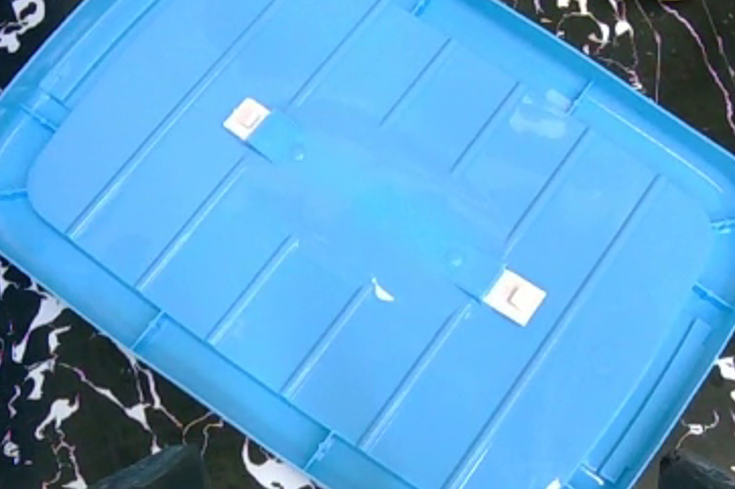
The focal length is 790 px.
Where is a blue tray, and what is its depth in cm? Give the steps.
Pixel: (333, 187)
Endpoints: (80, 9), (672, 423)
Size in the image = sqrt((672 - 80)**2 + (423 - 9)**2) = 722 px
Real size ~ 34.0 cm
Distance = focal length * real size / size in the image = 790 * 34.0 / 722 = 37.2 cm
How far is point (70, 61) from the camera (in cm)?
37.8
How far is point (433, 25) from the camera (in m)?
0.400
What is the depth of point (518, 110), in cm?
39.0
